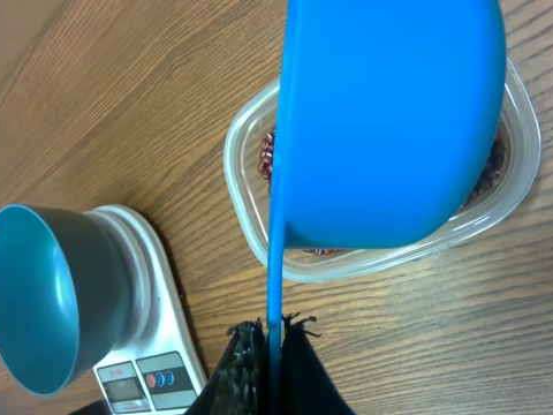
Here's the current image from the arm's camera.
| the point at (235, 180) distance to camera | 0.234 m |
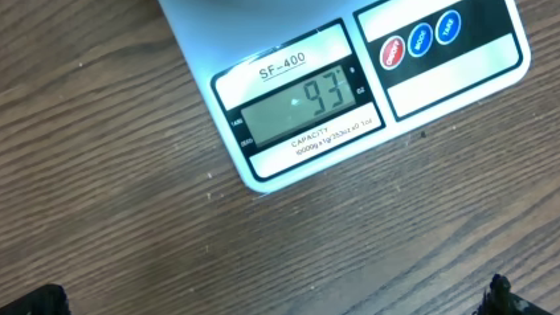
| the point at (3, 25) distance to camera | 0.221 m |
